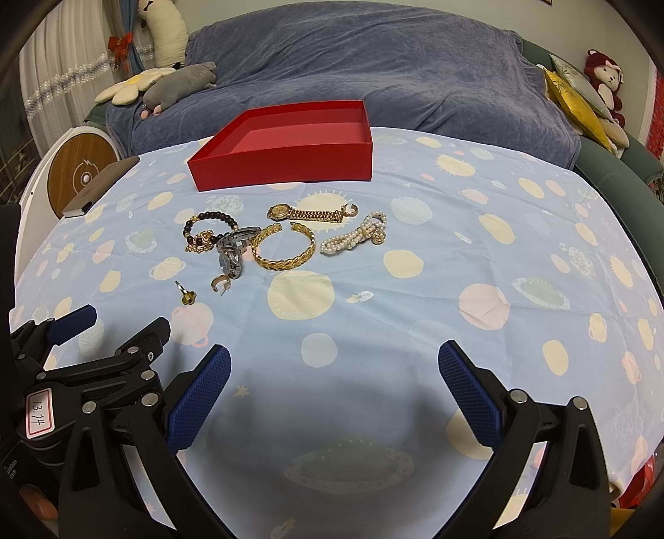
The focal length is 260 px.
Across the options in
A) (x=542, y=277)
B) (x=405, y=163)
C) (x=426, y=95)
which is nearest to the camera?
(x=542, y=277)

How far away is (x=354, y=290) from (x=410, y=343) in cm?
6.0

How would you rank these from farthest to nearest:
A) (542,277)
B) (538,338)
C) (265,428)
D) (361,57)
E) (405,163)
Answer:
(361,57) → (405,163) → (542,277) → (538,338) → (265,428)

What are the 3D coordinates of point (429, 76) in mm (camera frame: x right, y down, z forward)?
(430, -854, 834)

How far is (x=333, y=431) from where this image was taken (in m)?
0.131

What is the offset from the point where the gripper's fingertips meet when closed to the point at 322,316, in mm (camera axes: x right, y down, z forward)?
(-8, -2, 53)

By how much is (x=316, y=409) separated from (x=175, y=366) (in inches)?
4.35

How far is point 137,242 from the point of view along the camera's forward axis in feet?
0.831

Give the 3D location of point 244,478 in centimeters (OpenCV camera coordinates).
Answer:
(-5.3, 12.6, 10.9)

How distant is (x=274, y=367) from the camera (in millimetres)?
159

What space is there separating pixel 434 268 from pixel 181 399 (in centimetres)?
20.3

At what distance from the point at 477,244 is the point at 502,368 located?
0.127 metres

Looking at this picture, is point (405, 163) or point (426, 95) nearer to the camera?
point (405, 163)

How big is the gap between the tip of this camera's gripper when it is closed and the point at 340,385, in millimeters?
43

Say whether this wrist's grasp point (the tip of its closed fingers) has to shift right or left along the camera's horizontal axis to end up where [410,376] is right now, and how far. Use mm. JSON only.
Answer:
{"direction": "right", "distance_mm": 50}

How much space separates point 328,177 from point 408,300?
0.184m

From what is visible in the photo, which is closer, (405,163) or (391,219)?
(391,219)

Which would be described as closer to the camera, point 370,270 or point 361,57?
point 370,270

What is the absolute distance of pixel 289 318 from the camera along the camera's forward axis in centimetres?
18.3

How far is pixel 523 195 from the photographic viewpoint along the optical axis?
28.9 centimetres

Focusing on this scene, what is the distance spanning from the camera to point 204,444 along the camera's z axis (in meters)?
0.121

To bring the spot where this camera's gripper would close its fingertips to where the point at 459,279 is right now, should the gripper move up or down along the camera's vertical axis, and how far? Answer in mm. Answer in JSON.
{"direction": "up", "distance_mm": 28}

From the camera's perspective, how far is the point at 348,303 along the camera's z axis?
0.189m

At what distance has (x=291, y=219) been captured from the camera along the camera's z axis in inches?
10.22

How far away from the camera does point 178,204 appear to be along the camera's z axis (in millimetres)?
297

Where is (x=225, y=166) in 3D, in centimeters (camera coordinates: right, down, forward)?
(-13.5, -13.0, 28.4)

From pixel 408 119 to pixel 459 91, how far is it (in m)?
0.317
